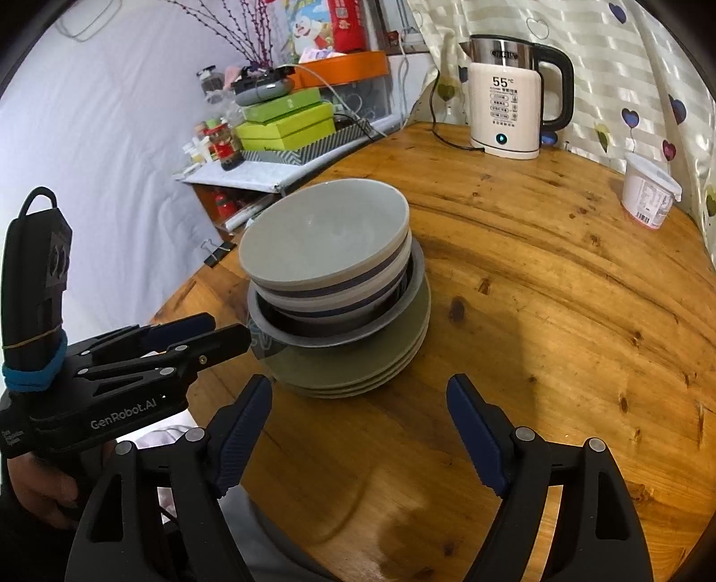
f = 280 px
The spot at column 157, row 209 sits 83.1 cm from the camera.
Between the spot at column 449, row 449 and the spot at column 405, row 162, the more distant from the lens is the spot at column 405, row 162.
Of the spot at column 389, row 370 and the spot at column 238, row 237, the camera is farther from the spot at column 238, row 237.
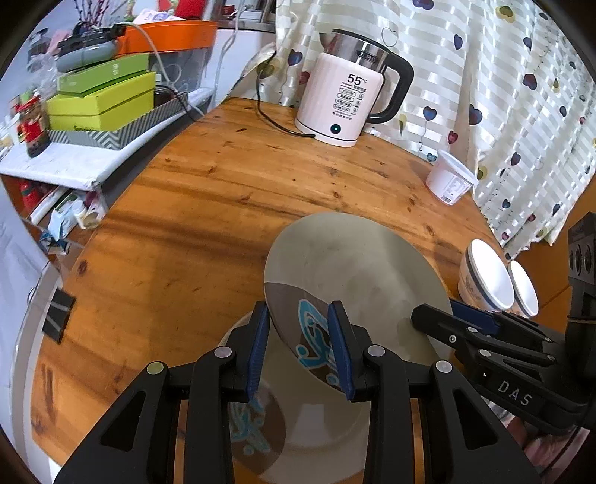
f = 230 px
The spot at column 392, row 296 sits 15.3 cm from the camera.
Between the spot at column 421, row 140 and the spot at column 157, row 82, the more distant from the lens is the spot at column 421, row 140.
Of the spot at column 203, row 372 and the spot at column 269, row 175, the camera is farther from the spot at column 269, row 175.
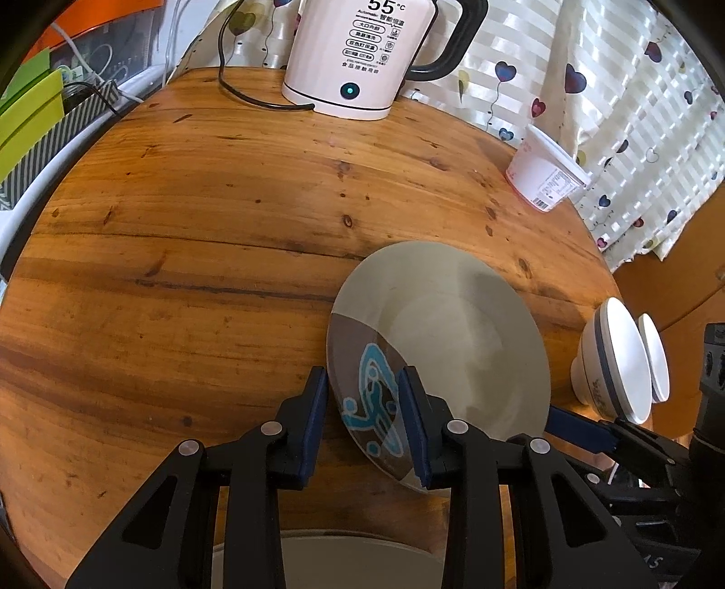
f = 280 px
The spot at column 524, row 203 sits 30.9 cm from the camera.
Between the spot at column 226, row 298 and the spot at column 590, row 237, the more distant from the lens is the spot at column 590, row 237.
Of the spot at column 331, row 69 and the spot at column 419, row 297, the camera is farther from the spot at column 331, row 69.
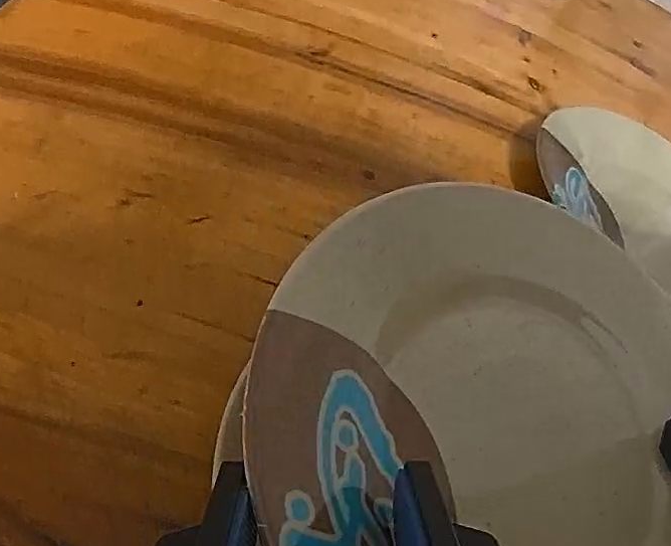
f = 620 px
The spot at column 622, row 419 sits 16.0 cm from the camera.
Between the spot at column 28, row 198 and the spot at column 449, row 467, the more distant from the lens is the spot at column 28, row 198.
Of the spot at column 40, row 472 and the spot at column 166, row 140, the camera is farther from the spot at column 166, row 140.
